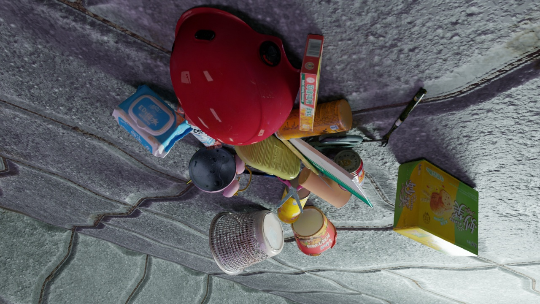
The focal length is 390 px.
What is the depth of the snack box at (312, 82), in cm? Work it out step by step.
Edges: (314, 34), (304, 131)
True size across the view ~ 15.9 cm
Apparent size = sqrt((314 - 304)**2 + (131 - 34)**2) = 98 px
Distance from the camera = focal length * true size / apparent size = 390 * 15.9 / 98 = 63.3 cm
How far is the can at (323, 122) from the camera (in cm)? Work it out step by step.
Edges: (275, 132), (352, 117)
True size across the view ~ 14.9 cm
Apparent size = sqrt((352 - 275)**2 + (132 - 117)**2) = 78 px
Distance from the camera = focal length * true size / apparent size = 390 * 14.9 / 78 = 74.5 cm
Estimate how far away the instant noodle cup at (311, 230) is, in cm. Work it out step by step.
Edges: (303, 209), (334, 245)
True size across the view ~ 15.3 cm
Apparent size = sqrt((334 - 303)**2 + (245 - 209)**2) = 48 px
Distance from the camera = focal length * true size / apparent size = 390 * 15.3 / 48 = 124.3 cm
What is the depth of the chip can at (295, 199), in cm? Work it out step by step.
Edges: (293, 179), (293, 222)
True size across the view ~ 12.5 cm
Apparent size = 222 - 179 = 43 px
Distance from the camera = focal length * true size / apparent size = 390 * 12.5 / 43 = 113.4 cm
